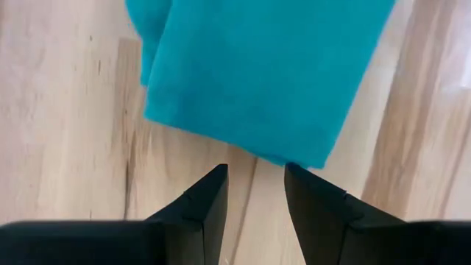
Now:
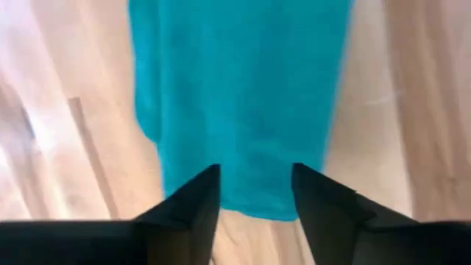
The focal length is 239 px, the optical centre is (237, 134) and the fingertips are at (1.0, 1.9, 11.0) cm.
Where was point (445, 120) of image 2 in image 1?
[418, 110]
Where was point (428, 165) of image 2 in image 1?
[392, 147]
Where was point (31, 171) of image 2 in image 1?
out of view
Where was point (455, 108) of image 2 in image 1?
[428, 103]
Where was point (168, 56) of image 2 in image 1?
out of view
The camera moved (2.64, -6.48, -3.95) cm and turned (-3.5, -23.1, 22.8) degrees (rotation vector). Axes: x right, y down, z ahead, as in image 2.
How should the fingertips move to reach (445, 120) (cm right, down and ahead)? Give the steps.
In image 1: (418, 110)
Lens distortion: small
With the camera's turn undone = (418, 110) rotated by (3.5, 23.1, -22.8) degrees = (609, -60)
Disparity in y = -60 - 120 = -180 px
Pixels from centre = -60 - 134 = -194 px
Depth = (focal length * move down - pixels from centre * move ahead) / disparity = (239 * (-6.48) - (-194) * (-3.95)) / (-180) = (-1548.72 - 766.3) / (-180) = -2315.02 / (-180) = 12.9 cm
Right of the camera ~ 11.4 cm
Down from the camera ~ -0.8 cm
Offset = (right, down, depth) - fingertips = (11.4, -0.8, 12.9) - (1.0, 1.9, 11.0) = (10.4, -2.7, 1.9) cm
Would closing now pinch that exact spot? no
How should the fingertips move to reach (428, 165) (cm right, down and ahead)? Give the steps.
In image 1: (392, 147)
Lens distortion: small
With the camera's turn undone = (392, 147) rotated by (3.5, 23.1, -22.8) degrees = (575, 18)
Disparity in x = 575 - 428 = 147 px
Pixels from centre = 575 - 237 = 338 px
Depth = (focal length * move right - pixels from centre * move ahead) / disparity = (239 * 2.64 - 338 * (-3.95)) / 147 = (630.96 - (-1335.1)) / 147 = 1966.06 / 147 = 13.4 cm
Right of the camera ~ 10.9 cm
Down from the camera ~ 1.8 cm
Offset = (right, down, depth) - fingertips = (10.9, 1.8, 13.4) - (1.0, 1.9, 11.0) = (9.9, -0.1, 2.4) cm
Would closing now pinch that exact spot? no
